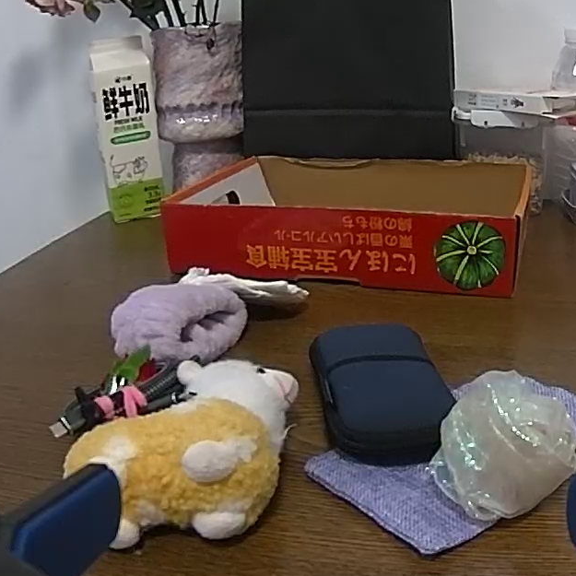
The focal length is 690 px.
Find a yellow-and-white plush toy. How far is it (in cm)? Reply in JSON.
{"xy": [197, 465], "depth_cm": 28.2}
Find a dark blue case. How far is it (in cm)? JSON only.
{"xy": [387, 399], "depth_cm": 36.1}
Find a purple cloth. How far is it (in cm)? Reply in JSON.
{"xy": [402, 499], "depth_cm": 31.8}
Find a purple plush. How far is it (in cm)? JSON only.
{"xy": [182, 320], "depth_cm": 44.1}
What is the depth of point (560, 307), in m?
0.541
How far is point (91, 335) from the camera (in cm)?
52.3
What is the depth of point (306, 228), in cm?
58.2
